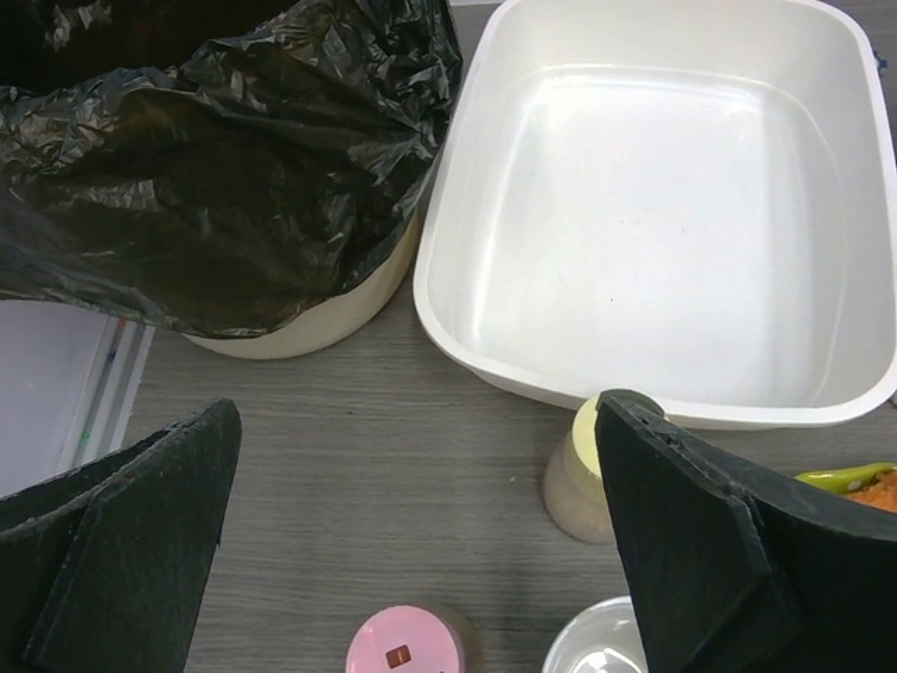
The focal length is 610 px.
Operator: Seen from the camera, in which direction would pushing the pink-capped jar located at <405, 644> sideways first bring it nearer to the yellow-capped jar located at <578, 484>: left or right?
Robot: right
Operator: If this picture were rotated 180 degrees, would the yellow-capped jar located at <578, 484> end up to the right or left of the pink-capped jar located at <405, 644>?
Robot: left
